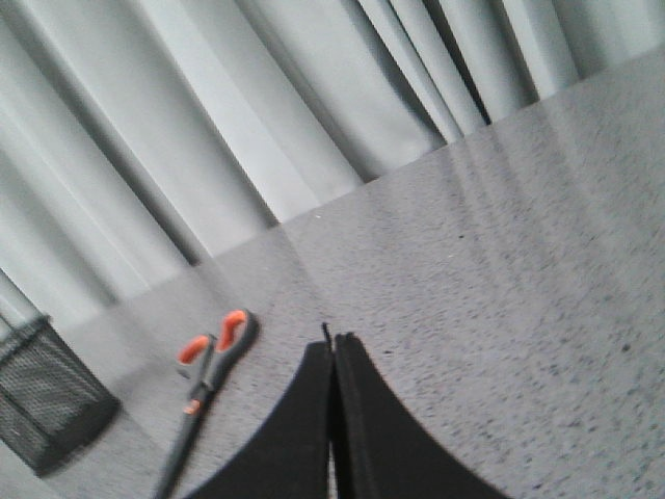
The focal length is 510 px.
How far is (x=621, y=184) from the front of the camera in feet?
1.07

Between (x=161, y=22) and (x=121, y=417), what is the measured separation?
0.45 metres

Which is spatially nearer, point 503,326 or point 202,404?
point 503,326

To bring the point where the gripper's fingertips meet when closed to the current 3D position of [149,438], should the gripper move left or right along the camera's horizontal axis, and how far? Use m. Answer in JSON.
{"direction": "left", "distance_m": 0.134}

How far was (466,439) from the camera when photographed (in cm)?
21.4

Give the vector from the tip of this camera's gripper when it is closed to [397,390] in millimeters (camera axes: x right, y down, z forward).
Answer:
(31, 47, 146)

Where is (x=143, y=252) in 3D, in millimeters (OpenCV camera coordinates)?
(-281, 20, 747)

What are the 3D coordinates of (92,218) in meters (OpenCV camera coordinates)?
(-0.343, -0.028, 0.722)

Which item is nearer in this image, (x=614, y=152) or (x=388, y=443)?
(x=388, y=443)

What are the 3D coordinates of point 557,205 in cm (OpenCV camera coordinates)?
(14.9, -2.2, 34.4)

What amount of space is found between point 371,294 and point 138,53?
18.93 inches

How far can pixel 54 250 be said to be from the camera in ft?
2.55

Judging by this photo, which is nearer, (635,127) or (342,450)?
(342,450)

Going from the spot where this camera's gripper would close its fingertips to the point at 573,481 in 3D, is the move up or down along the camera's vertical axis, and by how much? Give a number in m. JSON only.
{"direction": "down", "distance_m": 0.051}

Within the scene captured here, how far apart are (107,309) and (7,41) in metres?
0.40

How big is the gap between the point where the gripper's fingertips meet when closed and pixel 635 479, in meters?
0.12

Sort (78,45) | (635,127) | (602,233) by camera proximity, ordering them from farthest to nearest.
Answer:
1. (78,45)
2. (635,127)
3. (602,233)

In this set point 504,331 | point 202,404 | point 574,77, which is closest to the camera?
point 504,331

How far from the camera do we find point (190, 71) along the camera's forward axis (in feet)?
2.09

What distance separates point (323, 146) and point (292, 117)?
53 millimetres

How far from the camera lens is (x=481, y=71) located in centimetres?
59.5

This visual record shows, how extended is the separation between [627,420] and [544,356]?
5.0 cm

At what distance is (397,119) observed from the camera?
65.5 centimetres

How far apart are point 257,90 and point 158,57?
14.7 centimetres

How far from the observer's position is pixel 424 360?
27.4 cm

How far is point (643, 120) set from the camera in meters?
0.39

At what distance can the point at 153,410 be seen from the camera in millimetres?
401
